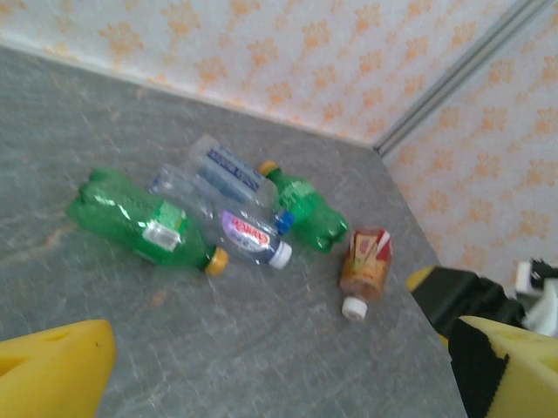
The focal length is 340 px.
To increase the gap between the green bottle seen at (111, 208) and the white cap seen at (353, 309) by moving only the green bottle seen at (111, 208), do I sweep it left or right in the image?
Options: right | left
left
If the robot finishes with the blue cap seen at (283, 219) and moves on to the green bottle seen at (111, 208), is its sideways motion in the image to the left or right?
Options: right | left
left
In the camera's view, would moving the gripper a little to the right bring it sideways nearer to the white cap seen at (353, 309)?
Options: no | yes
yes
